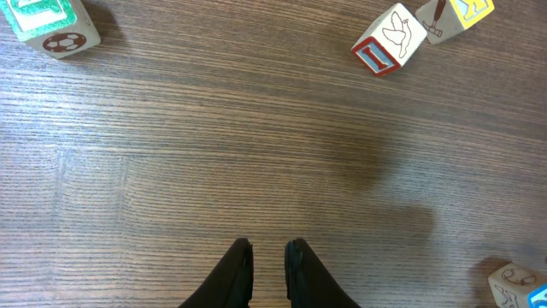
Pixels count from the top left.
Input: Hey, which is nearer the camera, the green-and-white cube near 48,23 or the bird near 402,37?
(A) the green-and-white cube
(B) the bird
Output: A
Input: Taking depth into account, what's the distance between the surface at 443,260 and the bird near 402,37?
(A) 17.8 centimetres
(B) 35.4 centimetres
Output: A
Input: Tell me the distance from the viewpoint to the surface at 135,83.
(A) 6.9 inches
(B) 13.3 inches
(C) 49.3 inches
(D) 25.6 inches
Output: A
